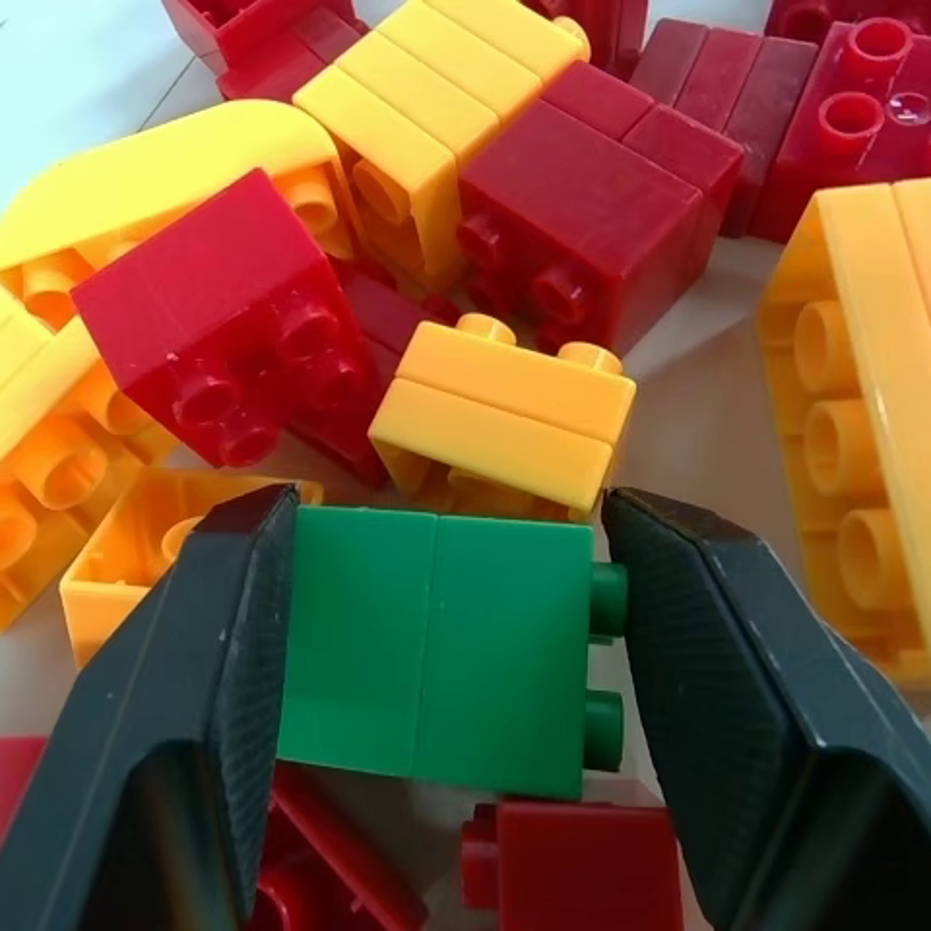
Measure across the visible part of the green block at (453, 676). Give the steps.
True size ≈ 3.1 cm
Edge pixels: (445, 782), (467, 517)
Size in pixels = √((467 − 445)² + (782 − 517)²) = 266 px
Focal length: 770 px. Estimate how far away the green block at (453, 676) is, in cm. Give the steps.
Distance = focal length × true size / size in pixels = 770 × 3.1 / 266 = 9.0 cm
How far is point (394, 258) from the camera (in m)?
0.13
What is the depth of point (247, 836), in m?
0.07
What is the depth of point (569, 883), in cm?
7.9
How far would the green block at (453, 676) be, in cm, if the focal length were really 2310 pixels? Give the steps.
Distance = focal length × true size / size in pixels = 2310 × 3.1 / 266 = 26.9 cm
